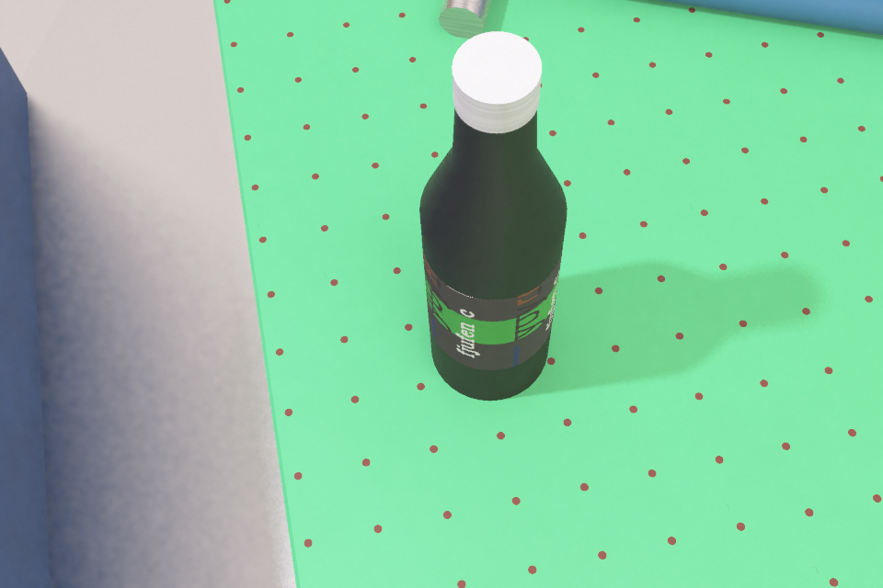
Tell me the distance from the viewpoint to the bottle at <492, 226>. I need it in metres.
The depth is 0.439 m.
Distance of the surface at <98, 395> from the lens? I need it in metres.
That's 1.259 m.
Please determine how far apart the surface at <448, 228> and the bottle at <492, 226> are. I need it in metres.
That's roughly 0.020 m.
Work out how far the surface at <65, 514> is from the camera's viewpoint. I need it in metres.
Roughly 1.200 m.
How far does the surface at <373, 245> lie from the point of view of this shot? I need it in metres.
It's roughly 0.621 m from the lens.
